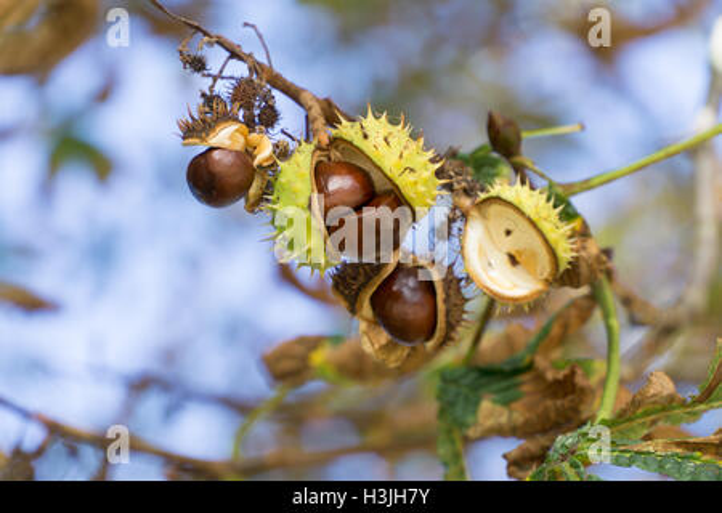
the leaf stem near (610, 347), width
(Unit: meters) Number only. -> 0.005
To grasp the brown chestnut seed near (406, 306), what opening width is needed in meters? Number only. -> 0.028
Would you mind estimating how wide the spiky green husk near (381, 153) is in meters? Number only. -> 0.060
Where along the depth axis is the leaf stem near (610, 347), counting from the camera in meters? Number only. -> 0.430
How long is the cluster of chestnuts near (379, 214) in actual size in meters? Number only. -> 0.143
How far are the brown chestnut seed near (406, 306) and the cluster of chestnuts near (379, 214) from each other in meters? Number only. -> 0.039
